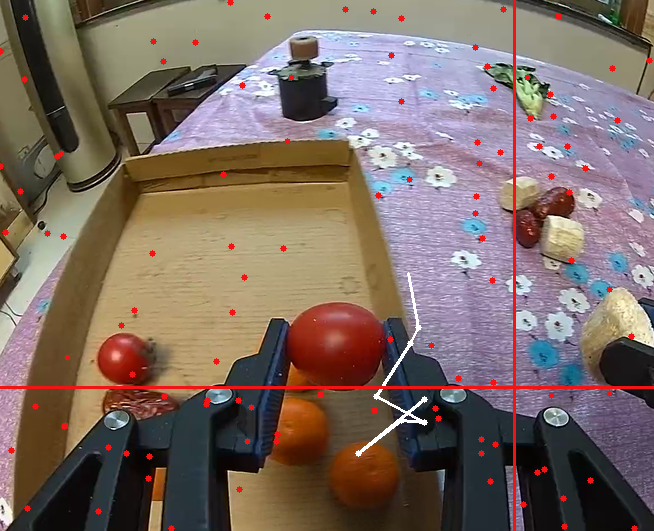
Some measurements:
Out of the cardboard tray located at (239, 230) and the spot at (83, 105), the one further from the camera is the spot at (83, 105).
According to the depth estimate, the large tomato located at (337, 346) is 10.4cm from the camera.
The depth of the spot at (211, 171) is 28.0cm.
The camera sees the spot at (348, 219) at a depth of 26.7cm.
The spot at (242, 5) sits 110.6cm from the camera.
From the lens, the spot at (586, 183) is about 28.5cm away.
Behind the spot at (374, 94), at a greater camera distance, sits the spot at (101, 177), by 119.4cm.
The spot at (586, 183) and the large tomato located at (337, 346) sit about 34.1cm from each other.
